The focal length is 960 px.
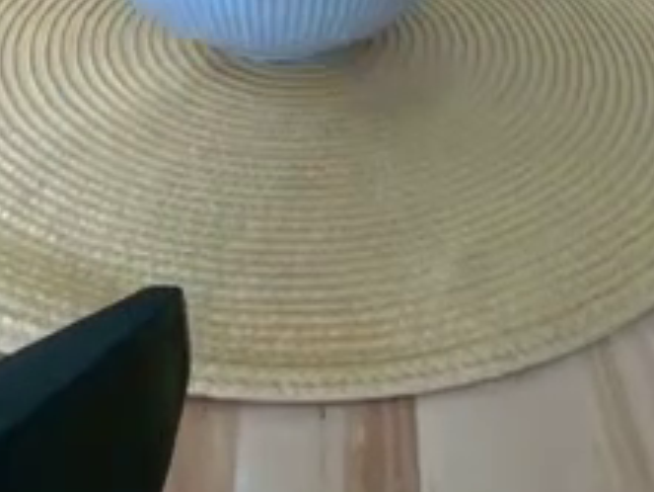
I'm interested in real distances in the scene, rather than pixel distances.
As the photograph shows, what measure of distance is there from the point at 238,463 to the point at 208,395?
0.024 meters

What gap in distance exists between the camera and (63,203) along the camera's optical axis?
1.070 ft

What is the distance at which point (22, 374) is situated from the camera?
8.6 cm

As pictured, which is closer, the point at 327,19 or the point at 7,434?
the point at 7,434

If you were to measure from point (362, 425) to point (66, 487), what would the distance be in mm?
183

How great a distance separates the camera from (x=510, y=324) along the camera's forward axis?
289 millimetres

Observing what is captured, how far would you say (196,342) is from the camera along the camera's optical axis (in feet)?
0.926

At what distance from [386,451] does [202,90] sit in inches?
7.07

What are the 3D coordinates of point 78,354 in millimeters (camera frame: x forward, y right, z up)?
(90, -22, -10)

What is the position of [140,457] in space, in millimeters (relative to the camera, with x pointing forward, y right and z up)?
(98, -18, -20)

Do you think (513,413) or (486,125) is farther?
(486,125)

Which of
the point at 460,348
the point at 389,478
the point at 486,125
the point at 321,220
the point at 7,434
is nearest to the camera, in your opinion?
the point at 7,434

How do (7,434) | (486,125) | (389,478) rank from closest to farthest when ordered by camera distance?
1. (7,434)
2. (389,478)
3. (486,125)

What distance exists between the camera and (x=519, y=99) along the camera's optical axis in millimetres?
381

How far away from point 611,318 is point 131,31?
0.235 m

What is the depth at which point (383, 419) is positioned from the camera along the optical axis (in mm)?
263

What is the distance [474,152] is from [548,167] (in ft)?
0.092

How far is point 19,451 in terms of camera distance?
0.077 m

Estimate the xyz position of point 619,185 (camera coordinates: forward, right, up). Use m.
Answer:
(0.341, 0.108, 0.022)

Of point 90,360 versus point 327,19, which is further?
point 327,19

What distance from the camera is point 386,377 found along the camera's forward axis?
0.895 ft

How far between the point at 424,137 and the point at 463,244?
0.198 feet

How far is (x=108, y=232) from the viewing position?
31.5cm
